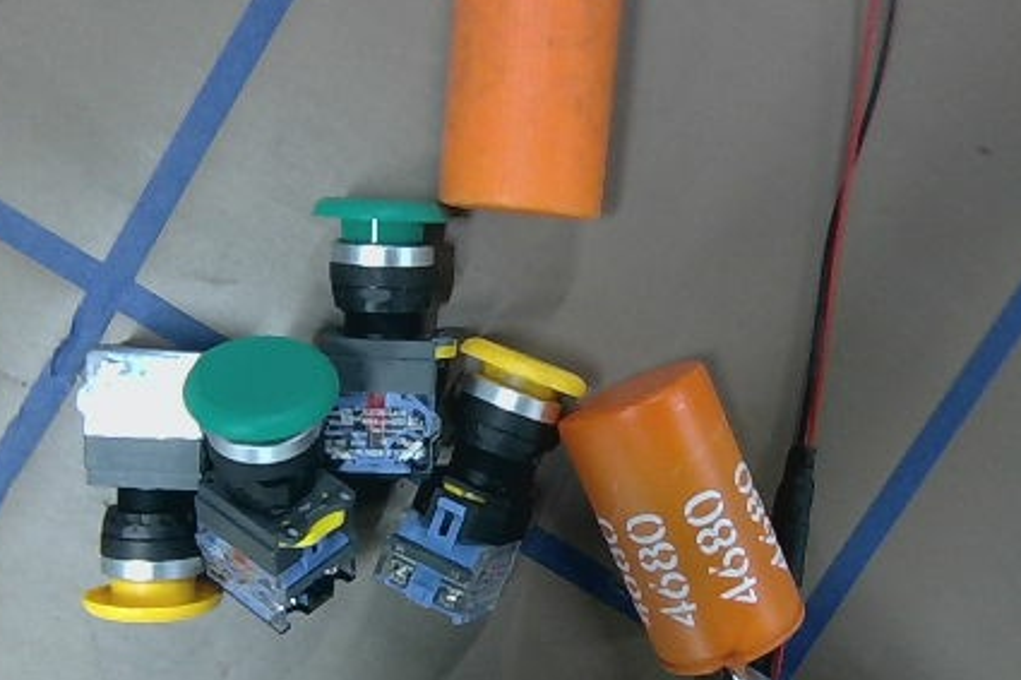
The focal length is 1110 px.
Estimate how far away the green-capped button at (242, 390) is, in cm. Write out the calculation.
True size ≈ 3.7 cm
Edge pixels: (183, 390), (337, 390)
Size in the image = 337 − 183 = 154 px
Distance = focal length × true size / size in the image = 1110 × 3.7 / 154 = 26.7 cm
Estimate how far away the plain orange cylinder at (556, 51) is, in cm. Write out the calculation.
True size ≈ 4.3 cm
Edge pixels: (452, 42), (615, 56)
Size in the image = √((615 − 452)² + (56 − 42)²) = 164 px
Distance = focal length × true size / size in the image = 1110 × 4.3 / 164 = 29.1 cm
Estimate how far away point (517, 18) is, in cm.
28.5
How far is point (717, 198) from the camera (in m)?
0.34
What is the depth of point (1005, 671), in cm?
36.4
